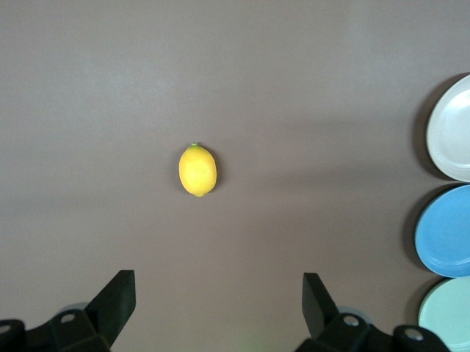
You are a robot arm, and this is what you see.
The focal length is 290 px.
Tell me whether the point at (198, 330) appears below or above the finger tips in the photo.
below
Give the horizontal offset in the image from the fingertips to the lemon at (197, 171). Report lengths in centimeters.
left by 5.4 centimeters
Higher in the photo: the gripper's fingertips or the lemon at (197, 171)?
the lemon at (197, 171)
